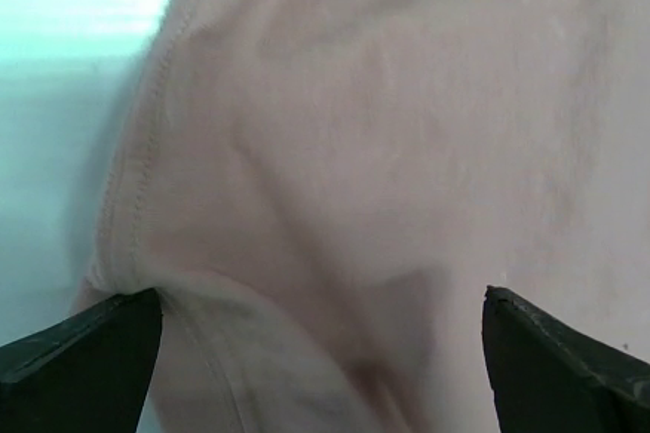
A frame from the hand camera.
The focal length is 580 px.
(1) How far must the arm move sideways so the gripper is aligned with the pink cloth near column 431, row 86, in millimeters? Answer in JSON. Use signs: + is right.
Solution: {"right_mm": 31}
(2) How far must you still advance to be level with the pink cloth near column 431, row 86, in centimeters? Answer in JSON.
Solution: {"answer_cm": 5.3}
